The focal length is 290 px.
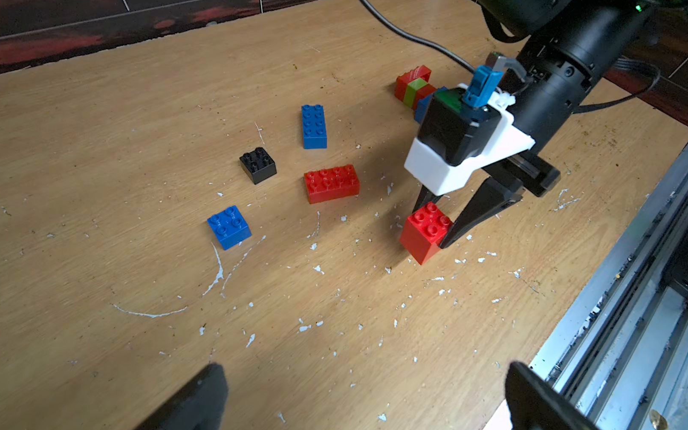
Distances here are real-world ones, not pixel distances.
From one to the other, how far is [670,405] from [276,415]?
0.367 m

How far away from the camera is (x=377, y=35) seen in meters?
0.573

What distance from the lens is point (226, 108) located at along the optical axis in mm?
427

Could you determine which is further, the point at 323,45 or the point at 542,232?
the point at 323,45

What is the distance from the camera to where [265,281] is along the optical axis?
0.975ft

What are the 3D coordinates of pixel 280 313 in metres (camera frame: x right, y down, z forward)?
(-0.061, 0.089, 0.282)

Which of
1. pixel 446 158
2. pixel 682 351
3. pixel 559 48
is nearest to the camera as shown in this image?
pixel 446 158

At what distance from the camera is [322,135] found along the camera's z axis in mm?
385

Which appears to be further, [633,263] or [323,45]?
[323,45]

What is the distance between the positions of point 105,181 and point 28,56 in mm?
276

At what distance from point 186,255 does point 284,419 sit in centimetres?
17.8

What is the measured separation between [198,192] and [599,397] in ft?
1.520

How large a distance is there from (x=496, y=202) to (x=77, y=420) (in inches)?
14.25

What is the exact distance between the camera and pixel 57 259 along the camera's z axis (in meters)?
0.297

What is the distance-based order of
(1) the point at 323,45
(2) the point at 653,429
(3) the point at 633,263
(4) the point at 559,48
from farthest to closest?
1. (1) the point at 323,45
2. (3) the point at 633,263
3. (2) the point at 653,429
4. (4) the point at 559,48

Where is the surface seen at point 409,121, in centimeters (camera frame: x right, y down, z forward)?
(10.5, -13.7, 44.4)

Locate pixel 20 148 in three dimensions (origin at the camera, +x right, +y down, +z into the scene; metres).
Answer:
(-0.389, -0.076, 0.364)

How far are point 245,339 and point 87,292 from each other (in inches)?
6.16

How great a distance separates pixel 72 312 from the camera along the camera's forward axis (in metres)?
0.272

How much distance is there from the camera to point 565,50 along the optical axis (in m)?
0.185

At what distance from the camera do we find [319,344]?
27.0 centimetres

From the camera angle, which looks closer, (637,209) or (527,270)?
(527,270)

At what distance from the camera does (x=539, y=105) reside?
197mm
